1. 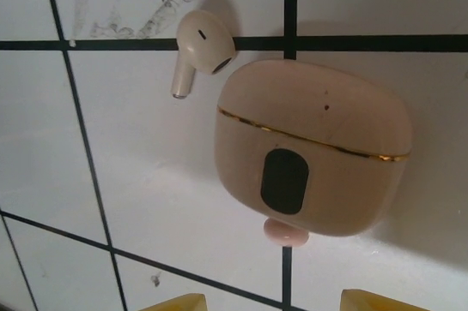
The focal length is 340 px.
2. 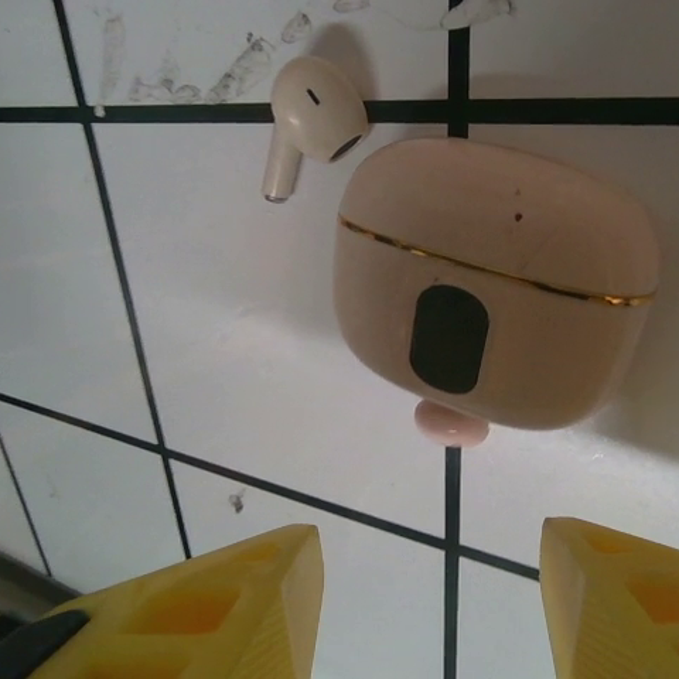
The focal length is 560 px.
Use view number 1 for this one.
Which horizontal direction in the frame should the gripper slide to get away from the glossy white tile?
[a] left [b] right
[b] right

